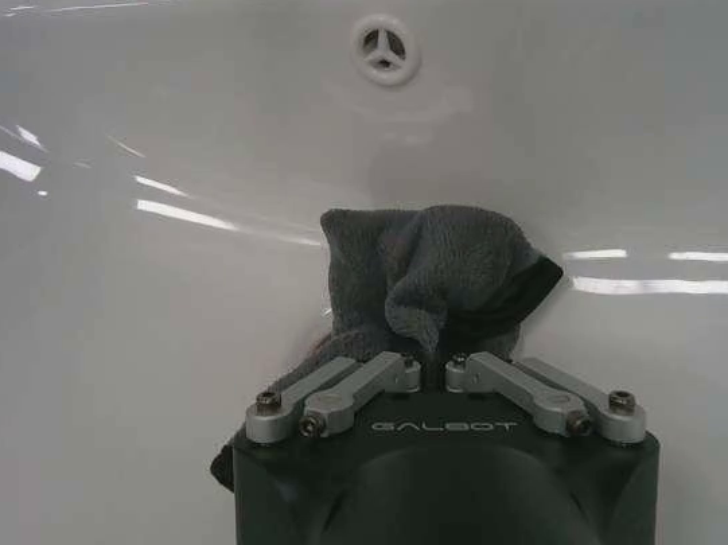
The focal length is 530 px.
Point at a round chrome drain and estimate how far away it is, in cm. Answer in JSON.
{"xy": [384, 46], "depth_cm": 20.7}
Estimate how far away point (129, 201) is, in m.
0.292
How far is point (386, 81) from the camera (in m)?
0.216
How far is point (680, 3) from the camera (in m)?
0.165
